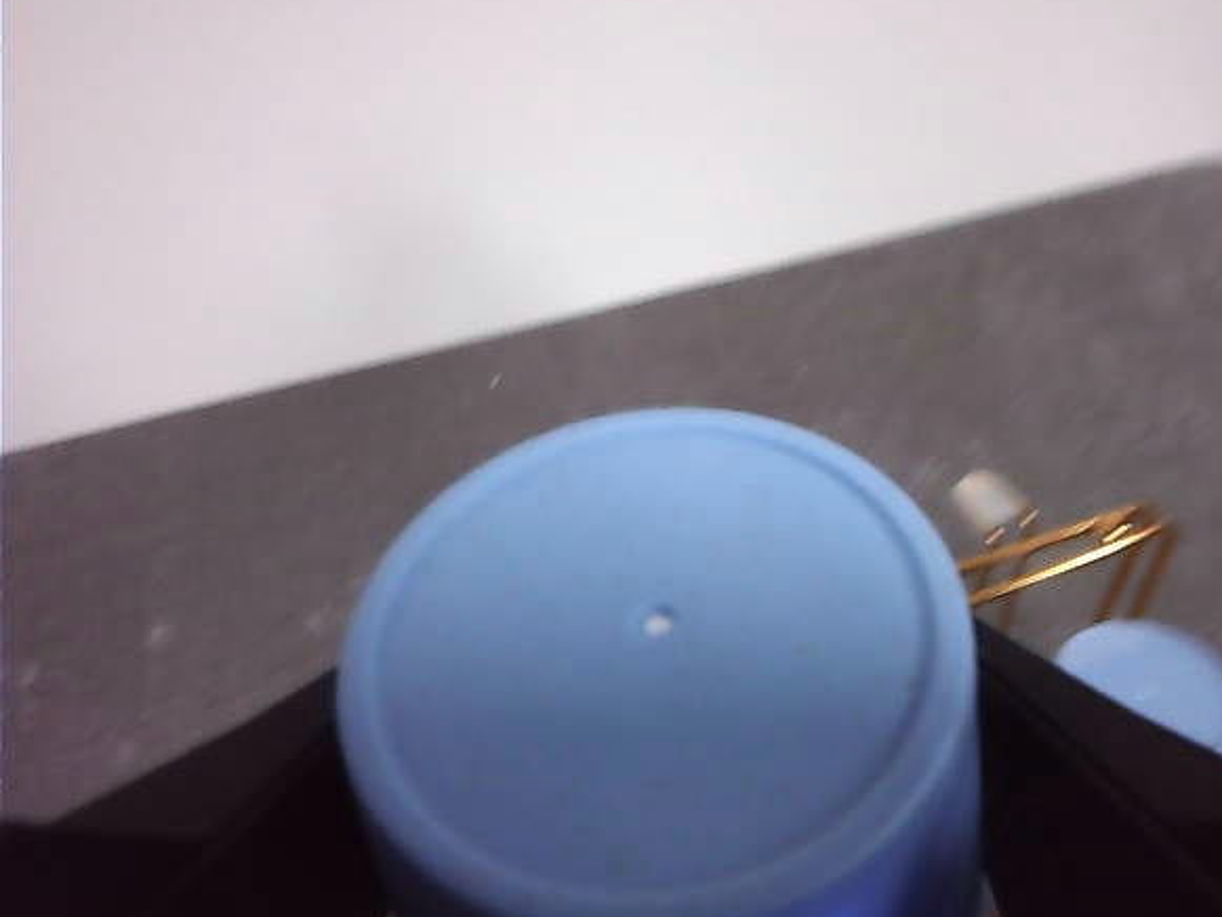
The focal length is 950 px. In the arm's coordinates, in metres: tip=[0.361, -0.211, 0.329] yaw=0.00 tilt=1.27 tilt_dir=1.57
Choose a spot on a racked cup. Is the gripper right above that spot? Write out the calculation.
Racked cup: pixel (1157, 684)
Spot straight below the gripper: (688, 633)
Gap right in the image ≈ 0.152 m
Gap up in the image ≈ 0.111 m (measured in the arm's xy plane; from this camera angle, the point appears below the landing spot)
Image right, in the arm's axes = (cos(yaw), sin(yaw)) = (cos(0.00), sin(0.00)) = (1.000, 0.000)
Image up, in the arm's axes = (-sin(yaw), cos(yaw)) = (0.000, 1.000)
Move = gap right * image right + gap up * image up = 0.152 * (1.000, 0.000) + 0.111 * (0.000, 1.000) = (0.152, 0.111) m
Target = tip + move = (0.361, -0.211) + (0.152, 0.111) = (0.513, -0.100) m
Length of the move = sqrt(0.152^2 + 0.111^2) = 0.188 m
Lined up (within 0.02 m)? 0.188 >= 0.02, so no
